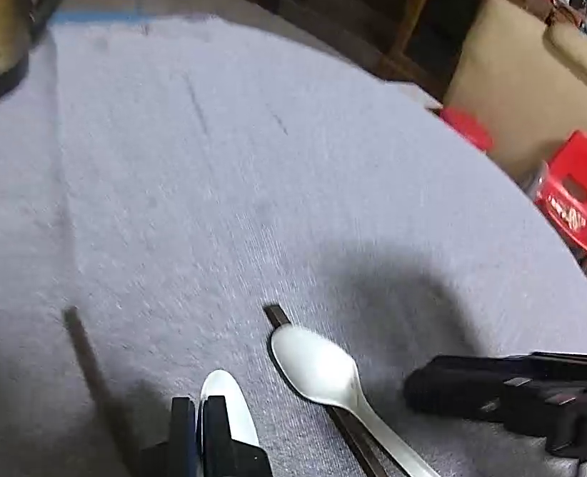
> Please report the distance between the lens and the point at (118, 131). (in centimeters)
29.4 centimeters.
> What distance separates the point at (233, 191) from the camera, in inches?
11.2 inches.
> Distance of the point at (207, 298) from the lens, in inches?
8.6 inches.
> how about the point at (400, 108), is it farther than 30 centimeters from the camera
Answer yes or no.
Yes.
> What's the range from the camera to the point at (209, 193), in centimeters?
27.6 centimeters.
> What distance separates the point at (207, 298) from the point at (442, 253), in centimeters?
18.8 centimeters.
